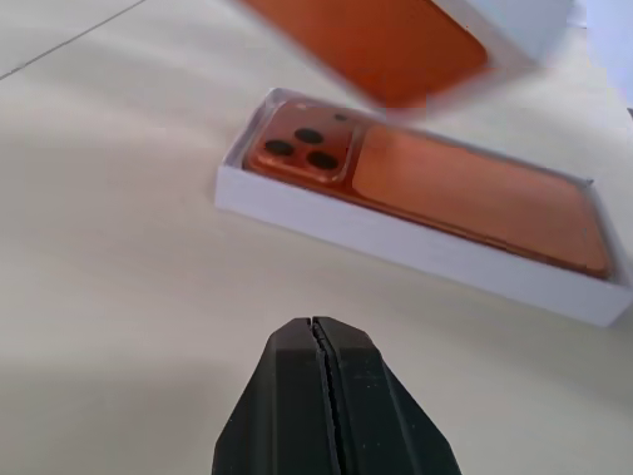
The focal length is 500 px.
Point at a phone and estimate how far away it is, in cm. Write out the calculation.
Location: (329, 151)
Edge pixels: (259, 128), (602, 234)
Apparent size = √((602 − 259)² + (234 − 128)²) = 359 px
True size ≈ 15.1 cm
Depth = focal length × true size ÷ apparent size = 500 × 15.1 ÷ 359 = 21.0 cm
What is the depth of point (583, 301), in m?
0.186
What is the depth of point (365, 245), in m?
0.195
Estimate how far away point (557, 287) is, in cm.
18.5
